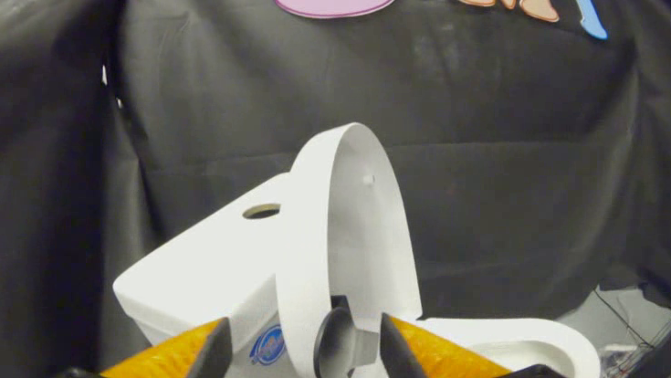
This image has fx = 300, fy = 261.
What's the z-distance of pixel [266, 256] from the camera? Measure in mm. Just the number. 212
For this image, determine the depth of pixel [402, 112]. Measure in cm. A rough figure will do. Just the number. 58
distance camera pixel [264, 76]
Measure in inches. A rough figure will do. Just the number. 21
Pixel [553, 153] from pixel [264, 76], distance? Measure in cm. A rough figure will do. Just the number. 72
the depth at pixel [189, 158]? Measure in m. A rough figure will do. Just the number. 0.55
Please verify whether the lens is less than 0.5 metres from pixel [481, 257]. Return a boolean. False
